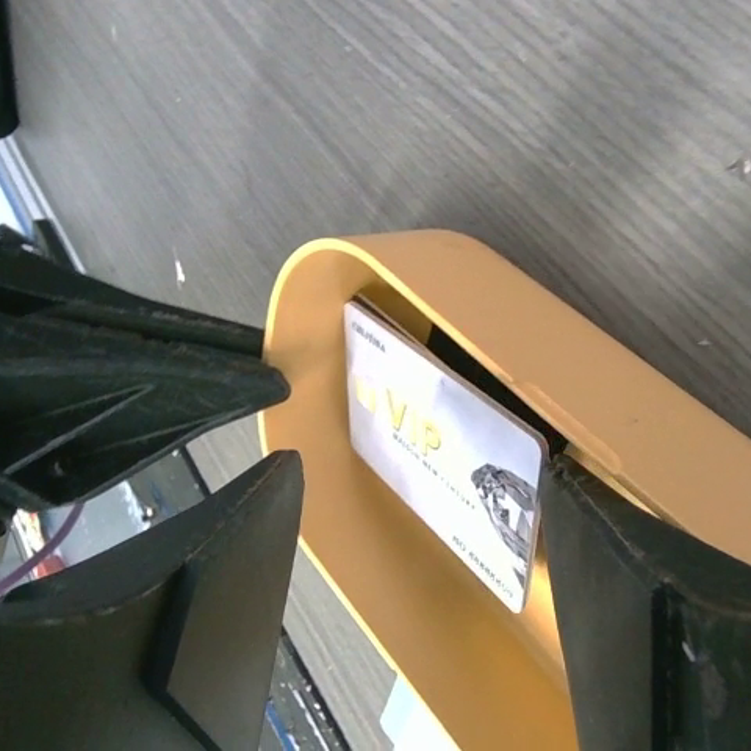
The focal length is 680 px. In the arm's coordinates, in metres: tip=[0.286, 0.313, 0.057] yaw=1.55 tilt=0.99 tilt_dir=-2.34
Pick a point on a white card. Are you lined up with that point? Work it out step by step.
White card: at (445, 445)
Spot straight below the gripper: (482, 443)
Error right in the image ≈ -0.015 m
Error up in the image ≈ -0.005 m
Image right, in the arm's axes = (cos(yaw), sin(yaw)) = (cos(1.55), sin(1.55)) = (0.021, 1.000)
Image up, in the arm's axes = (-sin(yaw), cos(yaw)) = (-1.000, 0.021)
Move = error right * image right + error up * image up = -0.015 * (0.021, 1.000) + (-0.005) * (-1.000, 0.021) = (0.005, -0.015) m
New position = tip + move = (0.286, 0.313) + (0.005, -0.015) = (0.291, 0.298) m
Distance to move = sqrt(0.005^2 + (-0.015)^2) = 0.016 m
Lined up (within 0.02 m)? 0.016 < 0.02, so yes
